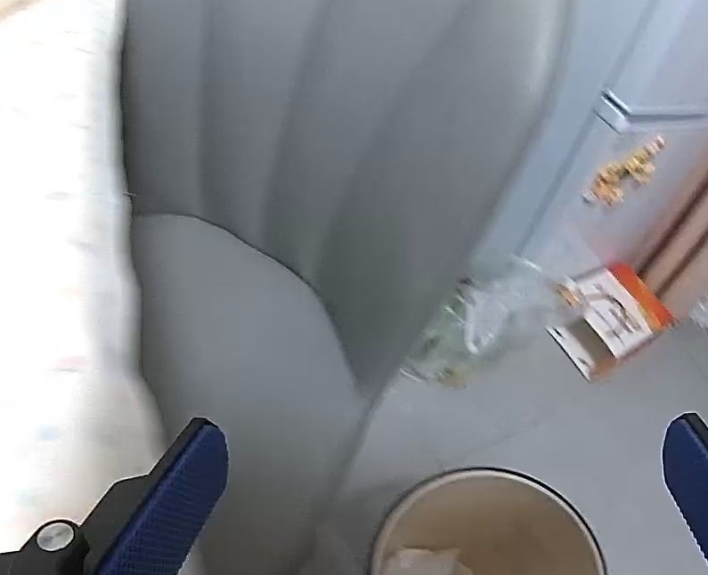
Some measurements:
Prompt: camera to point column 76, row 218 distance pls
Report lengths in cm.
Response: 21.8 cm

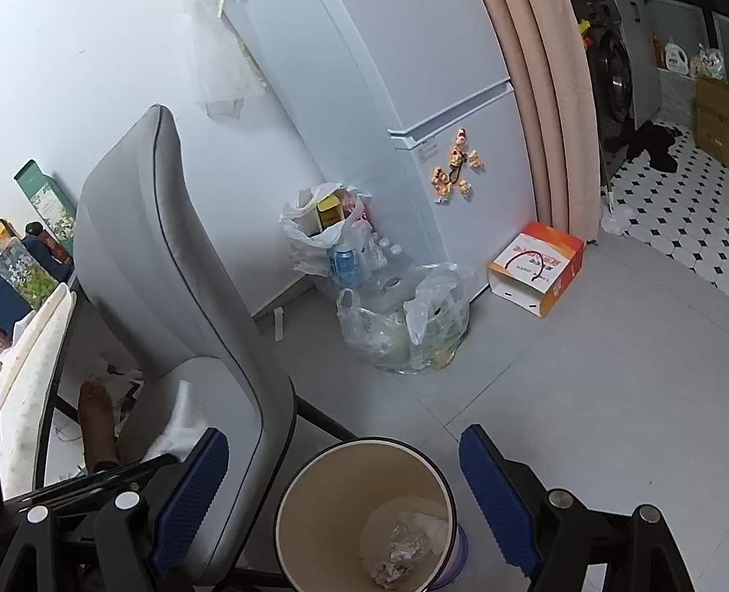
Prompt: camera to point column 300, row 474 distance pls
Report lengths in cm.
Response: 43.3 cm

